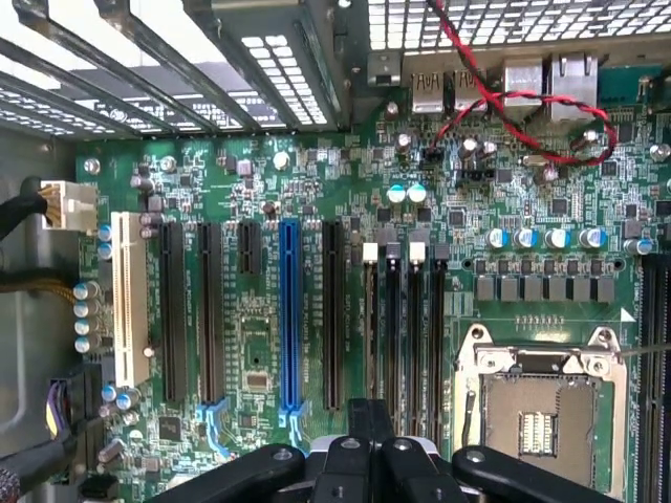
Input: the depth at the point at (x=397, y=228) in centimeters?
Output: 19.7
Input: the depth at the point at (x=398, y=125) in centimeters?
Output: 19.4
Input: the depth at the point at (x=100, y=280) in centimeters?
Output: 21.4
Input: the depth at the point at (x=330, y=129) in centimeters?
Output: 19.7
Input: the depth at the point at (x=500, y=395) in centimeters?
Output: 19.3
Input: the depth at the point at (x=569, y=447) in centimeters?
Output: 19.0
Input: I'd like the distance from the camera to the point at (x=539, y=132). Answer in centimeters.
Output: 18.0
